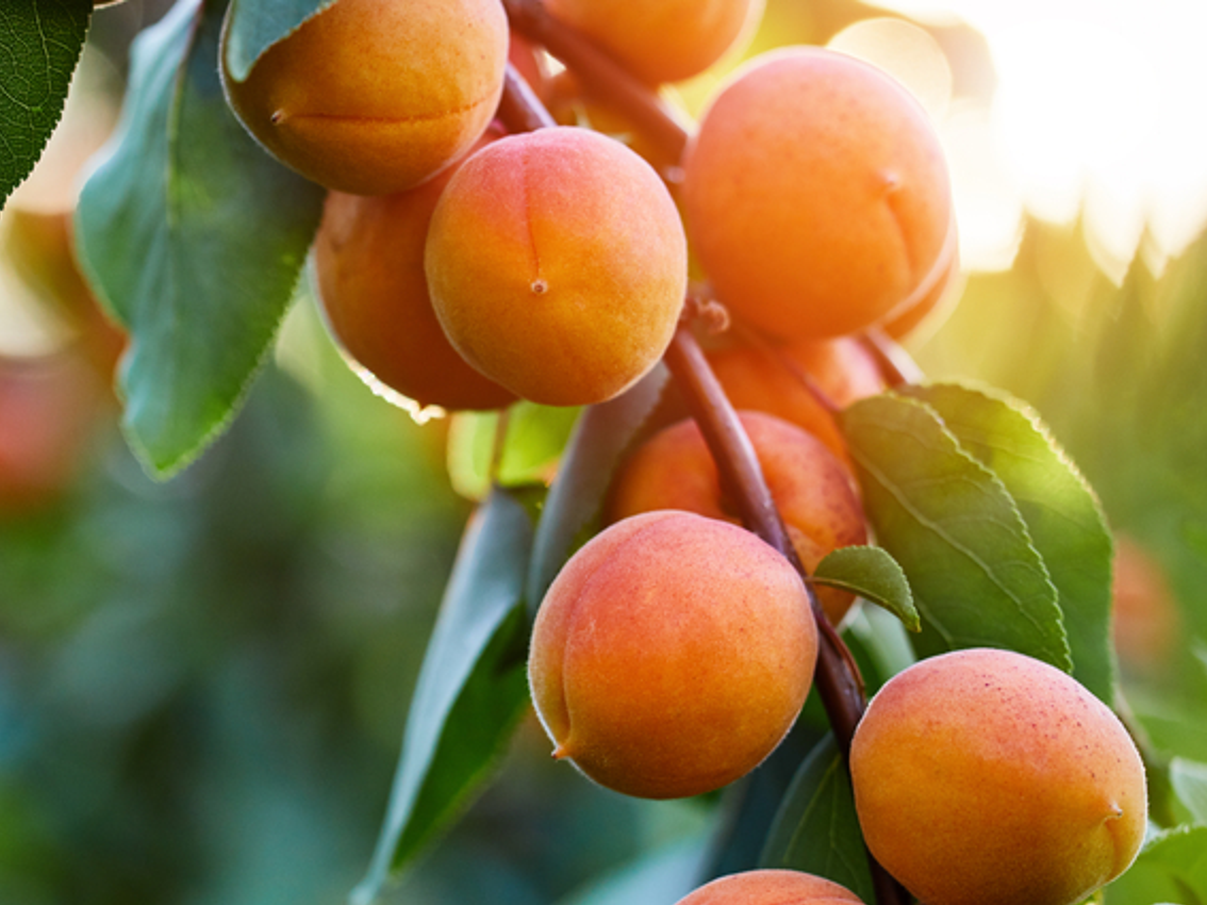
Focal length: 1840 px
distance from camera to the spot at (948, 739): 10.1 inches
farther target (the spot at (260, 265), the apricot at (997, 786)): the spot at (260, 265)
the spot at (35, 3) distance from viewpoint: 11.7 inches
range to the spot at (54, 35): 11.7 inches
